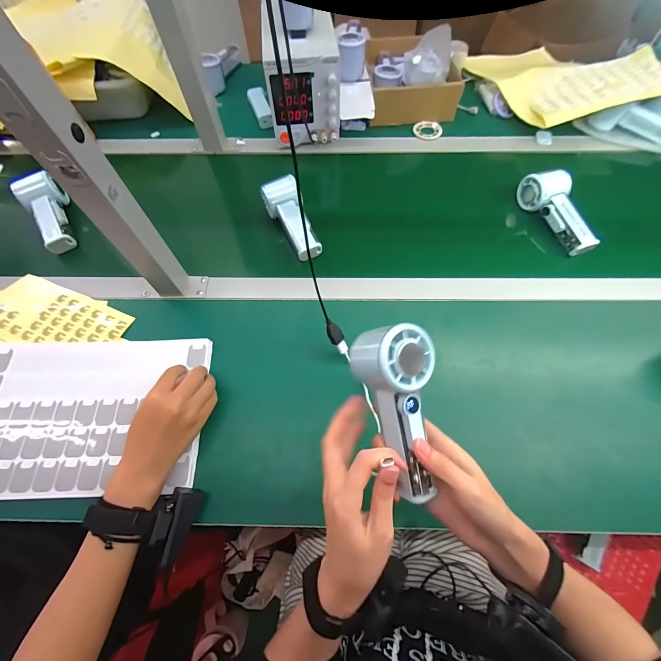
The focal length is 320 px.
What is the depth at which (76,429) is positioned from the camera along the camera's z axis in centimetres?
40.9

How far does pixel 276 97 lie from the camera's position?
0.571 metres

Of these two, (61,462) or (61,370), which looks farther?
(61,370)

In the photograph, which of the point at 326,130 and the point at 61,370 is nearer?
the point at 61,370

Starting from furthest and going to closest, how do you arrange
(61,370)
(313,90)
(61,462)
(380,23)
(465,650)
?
(380,23), (313,90), (61,370), (61,462), (465,650)

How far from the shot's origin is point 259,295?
1.643 feet

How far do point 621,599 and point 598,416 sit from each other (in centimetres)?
44.3

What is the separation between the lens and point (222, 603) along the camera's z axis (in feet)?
2.784

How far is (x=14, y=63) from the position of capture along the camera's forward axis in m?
0.236

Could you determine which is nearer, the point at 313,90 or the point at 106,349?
the point at 106,349

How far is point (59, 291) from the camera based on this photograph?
0.504 m

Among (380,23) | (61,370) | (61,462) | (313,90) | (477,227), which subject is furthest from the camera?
(380,23)

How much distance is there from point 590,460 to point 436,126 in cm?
65.9

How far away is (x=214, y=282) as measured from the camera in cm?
51.8

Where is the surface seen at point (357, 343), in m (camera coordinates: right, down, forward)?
(0.026, 0.012, 0.308)

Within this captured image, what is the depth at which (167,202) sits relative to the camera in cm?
113.7

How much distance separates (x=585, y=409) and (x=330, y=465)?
1.123 ft

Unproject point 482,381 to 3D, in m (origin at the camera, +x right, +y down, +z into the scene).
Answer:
(0.206, 0.070, 0.438)

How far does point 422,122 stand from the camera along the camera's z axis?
0.679 meters

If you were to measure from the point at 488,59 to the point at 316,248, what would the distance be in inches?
30.88

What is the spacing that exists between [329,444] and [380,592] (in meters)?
0.147

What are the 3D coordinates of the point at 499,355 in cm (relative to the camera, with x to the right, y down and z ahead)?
(23.4, 3.5, 44.7)

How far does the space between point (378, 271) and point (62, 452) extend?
0.813 meters
